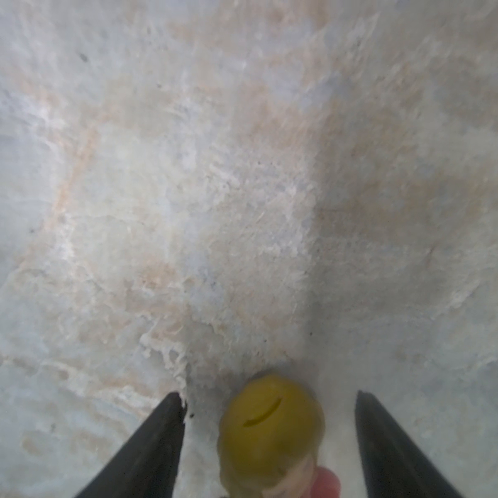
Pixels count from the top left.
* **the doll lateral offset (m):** 0.002 to the right
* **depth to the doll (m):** 0.083
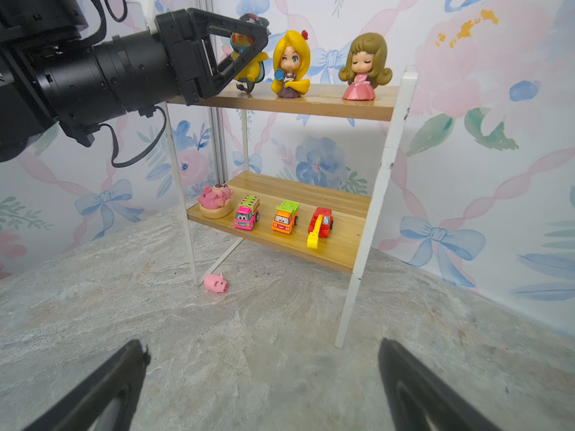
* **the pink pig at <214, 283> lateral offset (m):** 0.087 to the left
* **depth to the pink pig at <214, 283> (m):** 0.464
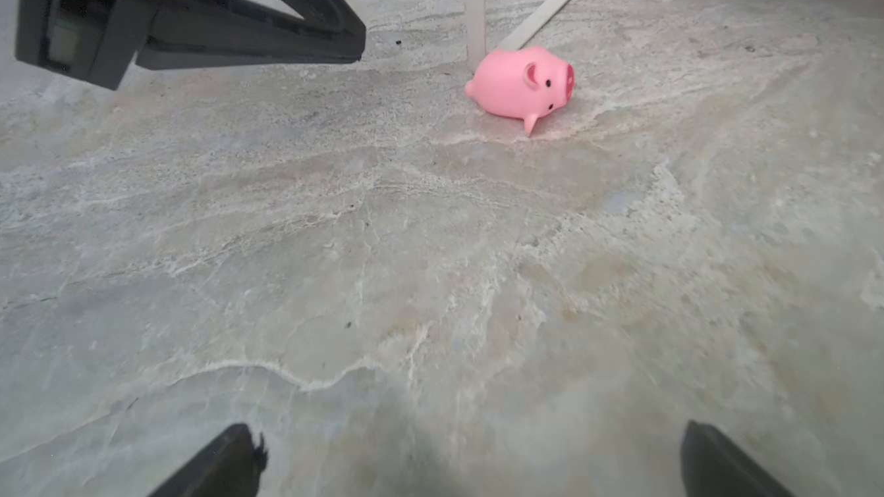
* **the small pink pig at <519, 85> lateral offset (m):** 0.025 to the right
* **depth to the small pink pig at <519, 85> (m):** 0.206
